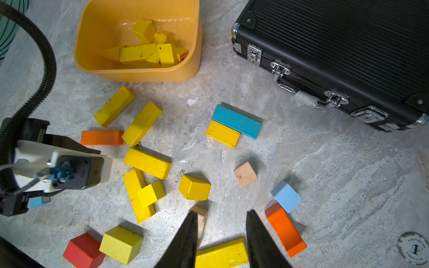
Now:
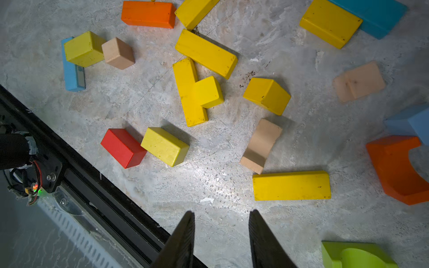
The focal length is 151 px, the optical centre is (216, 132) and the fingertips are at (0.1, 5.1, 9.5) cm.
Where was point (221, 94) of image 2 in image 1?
[162, 191]
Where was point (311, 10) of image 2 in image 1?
[210, 129]
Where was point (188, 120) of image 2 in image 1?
[138, 218]
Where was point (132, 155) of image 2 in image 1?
[91, 261]
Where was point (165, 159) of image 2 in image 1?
[120, 259]
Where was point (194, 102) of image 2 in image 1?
[141, 203]
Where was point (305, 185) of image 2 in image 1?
[229, 255]
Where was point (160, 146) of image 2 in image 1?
[116, 248]
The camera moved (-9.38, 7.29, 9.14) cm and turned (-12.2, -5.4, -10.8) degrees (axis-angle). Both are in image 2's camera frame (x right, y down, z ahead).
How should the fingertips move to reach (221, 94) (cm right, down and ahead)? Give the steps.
In image 1: (162, 191)
Lens distortion: small, but non-square pixels can throw off triangulation
Estimated depth ≈ 21.4 cm
Right of the camera ≈ 0.7 cm
Down from the camera ≈ -5.1 cm
From the fingertips = (right, down, depth) − fingertips = (0.7, -5.1, 21.4) − (0.1, 5.1, 9.5) = (0.6, -10.2, 11.9) cm
Between the fingers? no
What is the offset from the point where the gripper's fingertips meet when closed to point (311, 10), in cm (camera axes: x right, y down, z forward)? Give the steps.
In image 1: (210, 129)
Lens distortion: small, but non-square pixels can throw off triangulation
Estimated depth ≈ 18.2 cm
Right of the camera ≈ 11.4 cm
Down from the camera ≈ -13.8 cm
From the fingertips = (right, down, depth) − fingertips = (11.4, -13.8, 18.2) − (0.1, 5.1, 9.5) = (11.3, -18.9, 8.7) cm
Between the fingers? no
